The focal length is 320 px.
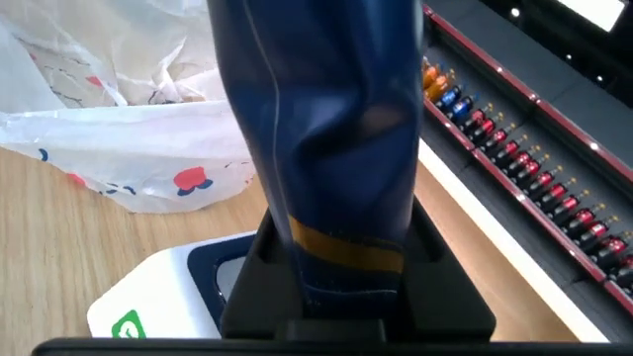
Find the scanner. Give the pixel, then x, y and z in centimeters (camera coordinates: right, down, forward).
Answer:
(169, 296), at (-5.8, 4.6, 12.9)

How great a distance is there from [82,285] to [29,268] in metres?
0.02

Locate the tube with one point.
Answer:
[326,138]

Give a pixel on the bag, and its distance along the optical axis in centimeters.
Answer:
[130,129], 17.2 centimeters

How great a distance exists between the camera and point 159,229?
0.759 feet

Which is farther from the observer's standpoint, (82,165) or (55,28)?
(55,28)

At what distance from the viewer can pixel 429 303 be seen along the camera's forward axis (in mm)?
69

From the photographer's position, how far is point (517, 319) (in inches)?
15.78

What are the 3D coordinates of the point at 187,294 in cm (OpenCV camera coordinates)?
(-5.3, 4.7, 13.4)

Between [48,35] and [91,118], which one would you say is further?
[48,35]

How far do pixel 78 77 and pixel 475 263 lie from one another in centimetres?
49.5

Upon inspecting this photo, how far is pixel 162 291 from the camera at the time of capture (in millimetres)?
129

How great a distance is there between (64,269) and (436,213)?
43.8 cm

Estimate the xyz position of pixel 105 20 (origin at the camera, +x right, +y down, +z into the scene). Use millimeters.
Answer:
(-222, -171, 339)

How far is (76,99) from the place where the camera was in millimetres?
261

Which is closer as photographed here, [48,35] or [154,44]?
[48,35]

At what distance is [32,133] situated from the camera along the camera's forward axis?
5.73 inches

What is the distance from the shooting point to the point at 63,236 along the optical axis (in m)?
0.18

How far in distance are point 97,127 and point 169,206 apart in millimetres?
87

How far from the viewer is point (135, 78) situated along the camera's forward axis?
0.34 metres
